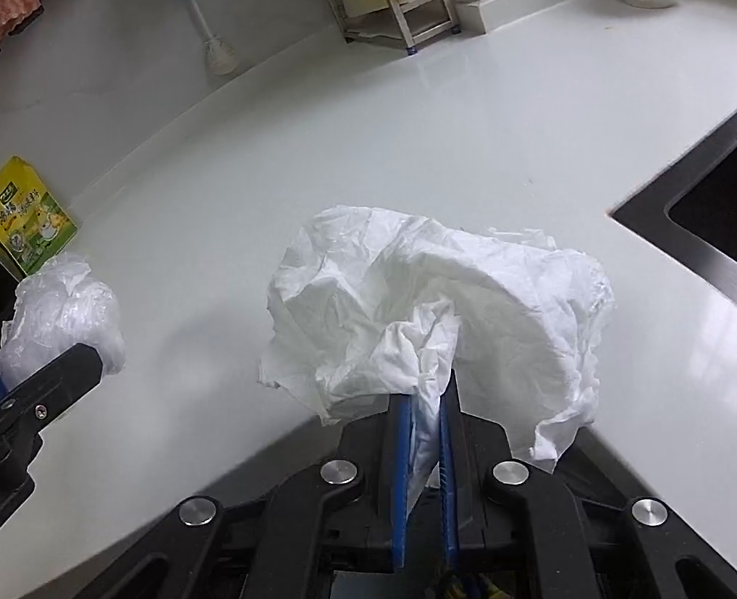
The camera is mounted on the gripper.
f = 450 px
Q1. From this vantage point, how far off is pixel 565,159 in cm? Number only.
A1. 26.0

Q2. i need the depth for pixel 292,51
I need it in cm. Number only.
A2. 62.5

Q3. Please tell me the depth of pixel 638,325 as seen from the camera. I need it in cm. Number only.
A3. 17.2

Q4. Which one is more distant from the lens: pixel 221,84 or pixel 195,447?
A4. pixel 221,84

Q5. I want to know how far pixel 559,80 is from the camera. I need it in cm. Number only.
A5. 33.0

